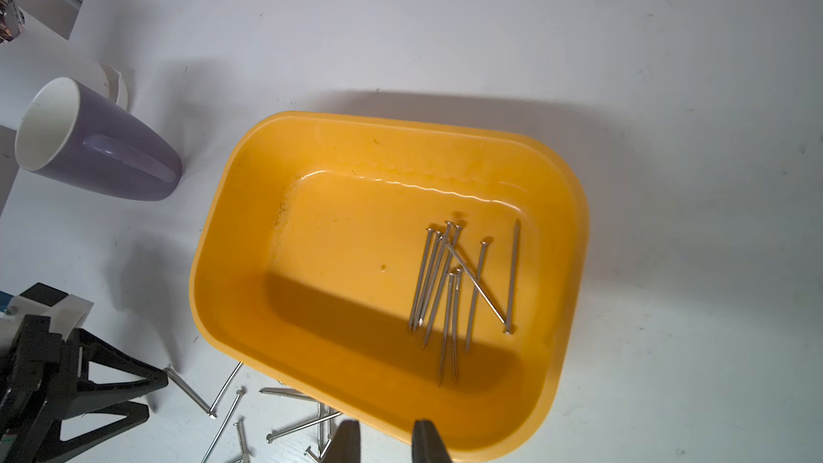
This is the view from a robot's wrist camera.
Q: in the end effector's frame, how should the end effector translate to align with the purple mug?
Left 0.246 meters / up 0.047 meters.
